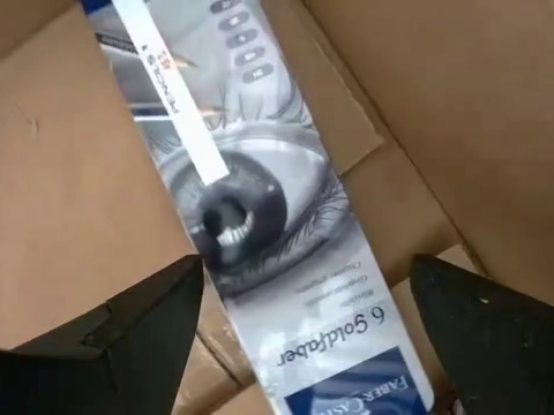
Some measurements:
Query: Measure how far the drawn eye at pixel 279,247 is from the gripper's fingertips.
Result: approx 1.5 cm
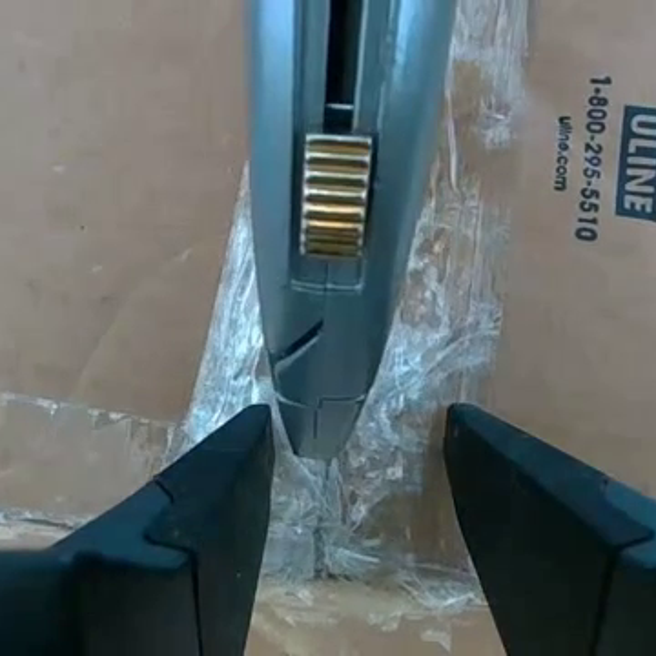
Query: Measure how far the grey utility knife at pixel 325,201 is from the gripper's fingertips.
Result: approx 4.9 cm
